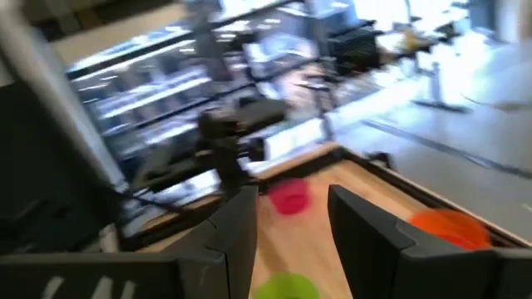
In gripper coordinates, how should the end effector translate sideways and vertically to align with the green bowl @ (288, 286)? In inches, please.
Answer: 0.7 inches to the right, 12.6 inches down.
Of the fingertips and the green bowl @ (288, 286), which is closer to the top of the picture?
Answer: The fingertips.
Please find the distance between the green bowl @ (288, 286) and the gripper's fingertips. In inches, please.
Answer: 16.0 inches.
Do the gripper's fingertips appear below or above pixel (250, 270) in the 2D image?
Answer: Above.
